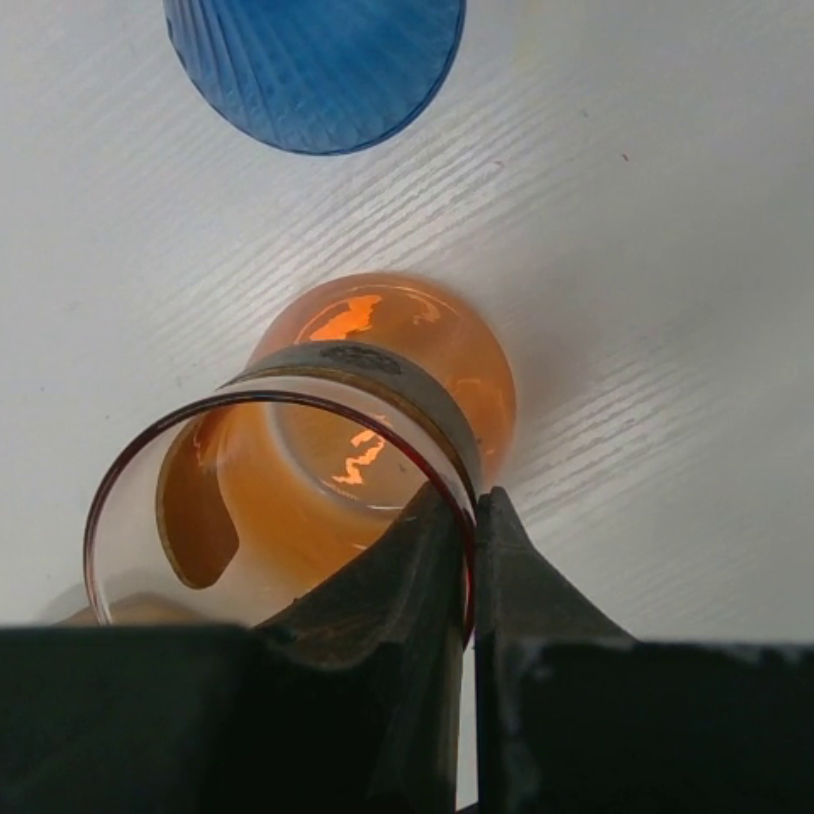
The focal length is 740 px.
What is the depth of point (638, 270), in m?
0.24
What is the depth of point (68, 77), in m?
0.24
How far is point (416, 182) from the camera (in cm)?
24.2
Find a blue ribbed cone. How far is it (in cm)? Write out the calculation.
Pixel: (323, 72)
Opposite edges: (190, 77), (443, 77)
Span in the image = 443 − 190 = 253 px
Physical span ≈ 8.2 cm
Depth = focal length × physical span / span in the image = 740 × 8.2 / 253 = 24.0 cm
